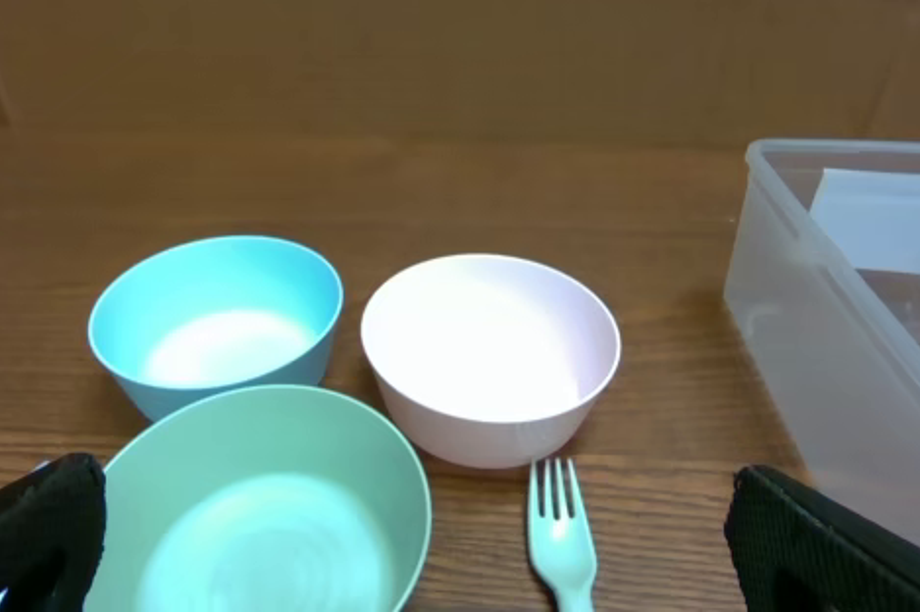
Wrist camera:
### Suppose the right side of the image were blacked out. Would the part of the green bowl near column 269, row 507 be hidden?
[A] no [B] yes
[A] no

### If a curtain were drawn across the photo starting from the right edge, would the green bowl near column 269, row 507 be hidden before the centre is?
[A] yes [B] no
[B] no

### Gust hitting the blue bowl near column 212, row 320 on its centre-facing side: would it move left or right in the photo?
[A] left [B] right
[A] left

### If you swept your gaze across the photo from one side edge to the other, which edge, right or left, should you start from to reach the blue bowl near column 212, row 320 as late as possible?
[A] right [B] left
[A] right

